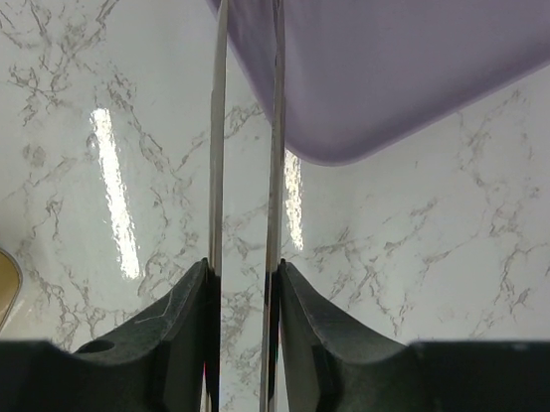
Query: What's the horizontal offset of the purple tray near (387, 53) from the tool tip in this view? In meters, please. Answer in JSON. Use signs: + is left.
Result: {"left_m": -0.073}
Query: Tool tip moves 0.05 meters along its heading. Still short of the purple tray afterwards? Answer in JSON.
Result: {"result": true}
